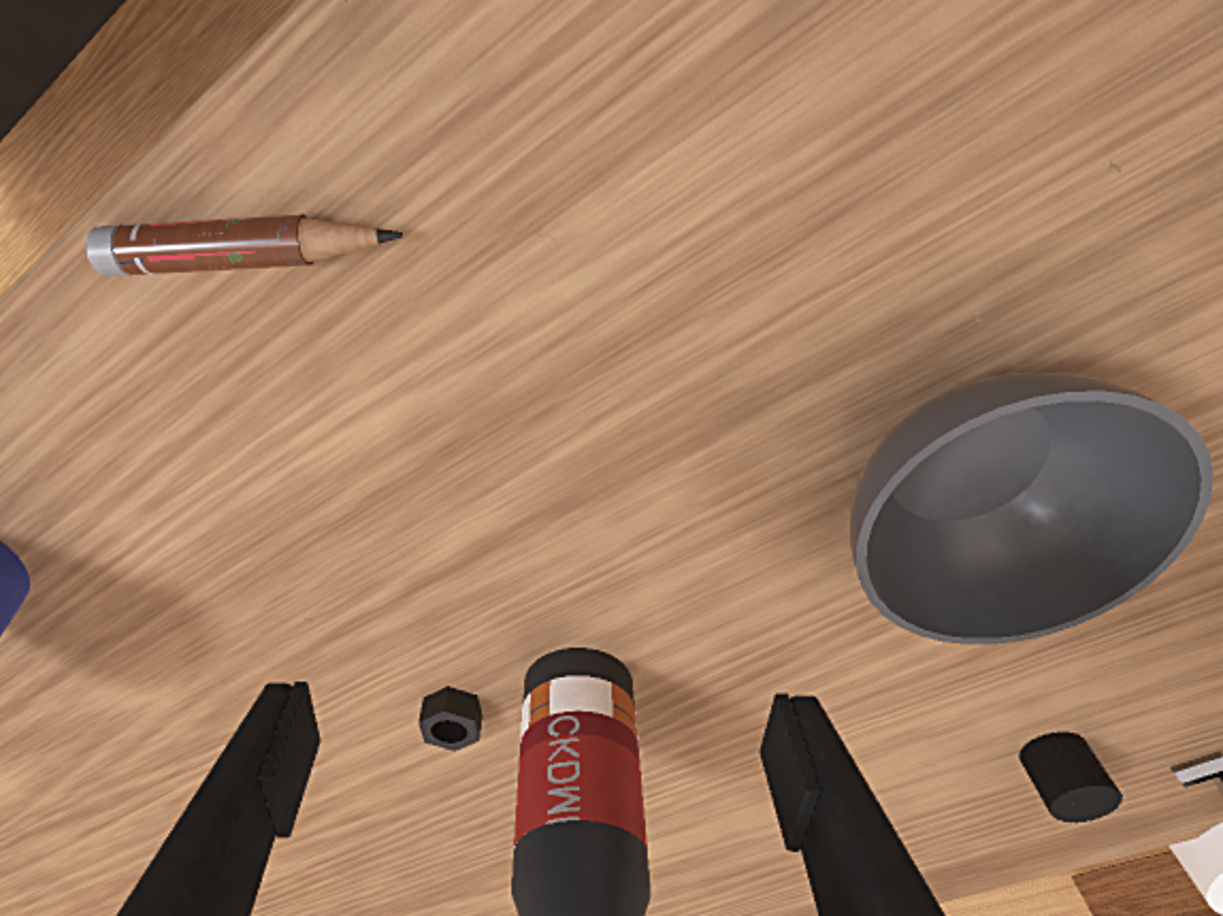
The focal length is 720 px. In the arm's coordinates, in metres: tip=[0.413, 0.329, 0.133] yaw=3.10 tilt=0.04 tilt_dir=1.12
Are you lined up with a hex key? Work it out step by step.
Hex key: pixel (1200, 770)
Going straight down, the gripper lands at: (553, 375)
Offset right in the picture ≈ 0.306 m
Offset up in the picture ≈ -0.192 m
Picture right, in the arm's axes = (cos(yaw), sin(yaw)) = (cos(3.10), sin(3.10)) = (-0.999, 0.042)
Picture up, in the arm's axes = (-sin(yaw), cos(yaw)) = (-0.042, -0.999)
Move = offset right * picture right + offset up * picture up = 0.306 * (-0.999, 0.042) + (-0.192) * (-0.042, -0.999) = (-0.298, 0.205) m
New position = tip + move = (0.413, 0.329) + (-0.298, 0.205) = (0.115, 0.534) m
Length of the move = sqrt((-0.298)^2 + 0.205^2) = 0.362 m
Lined up (within 0.02 m)? 0.362 >= 0.02, so no
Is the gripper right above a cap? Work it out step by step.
Cap: pixel (1070, 778)
Going straight down, the gripper lands at: (553, 375)
Offset right in the picture ≈ 0.232 m
Offset up in the picture ≈ -0.180 m
Picture right, in the arm's axes = (cos(yaw), sin(yaw)) = (cos(3.10), sin(3.10)) = (-0.999, 0.042)
Picture up, in the arm's axes = (-sin(yaw), cos(yaw)) = (-0.042, -0.999)
Move = offset right * picture right + offset up * picture up = 0.232 * (-0.999, 0.042) + (-0.180) * (-0.042, -0.999) = (-0.224, 0.190) m
New position = tip + move = (0.413, 0.329) + (-0.224, 0.190) = (0.189, 0.519) m
Length of the move = sqrt((-0.224)^2 + 0.190^2) = 0.294 m
Lined up (within 0.02 m)? 0.294 >= 0.02, so no
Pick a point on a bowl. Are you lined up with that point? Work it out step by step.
Bowl: pixel (1025, 505)
Going straight down, the gripper lands at: (553, 375)
Offset right in the picture ≈ 0.168 m
Offset up in the picture ≈ -0.042 m
Picture right, in the arm's axes = (cos(yaw), sin(yaw)) = (cos(3.10), sin(3.10)) = (-0.999, 0.042)
Picture up, in the arm's axes = (-sin(yaw), cos(yaw)) = (-0.042, -0.999)
Move = offset right * picture right + offset up * picture up = 0.168 * (-0.999, 0.042) + (-0.042) * (-0.042, -0.999) = (-0.166, 0.049) m
New position = tip + move = (0.413, 0.329) + (-0.166, 0.049) = (0.247, 0.378) m
Length of the move = sqrt((-0.166)^2 + 0.049^2) = 0.173 m
Lined up (within 0.02 m)? 0.173 >= 0.02, so no
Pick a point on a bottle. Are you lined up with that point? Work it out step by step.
Bottle: pixel (580, 806)
Going straight down, the gripper lands at: (553, 375)
Offset right in the picture ≈ 0.015 m
Offset up in the picture ≈ -0.133 m
Picture right, in the arm's axes = (cos(yaw), sin(yaw)) = (cos(3.10), sin(3.10)) = (-0.999, 0.042)
Picture up, in the arm's axes = (-sin(yaw), cos(yaw)) = (-0.042, -0.999)
Move = offset right * picture right + offset up * picture up = 0.015 * (-0.999, 0.042) + (-0.133) * (-0.042, -0.999) = (-0.009, 0.133) m
New position = tip + move = (0.413, 0.329) + (-0.009, 0.133) = (0.404, 0.462) m
Length of the move = sqrt((-0.009)^2 + 0.133^2) = 0.133 m
Lined up (within 0.02 m)? 0.133 >= 0.02, so no
